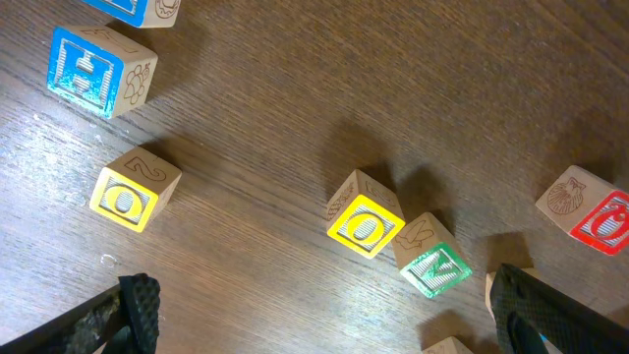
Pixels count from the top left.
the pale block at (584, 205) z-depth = 15.8 centimeters
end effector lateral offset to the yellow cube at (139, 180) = 9.0 centimeters left
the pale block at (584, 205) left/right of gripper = right
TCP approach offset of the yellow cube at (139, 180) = 7.6 centimeters
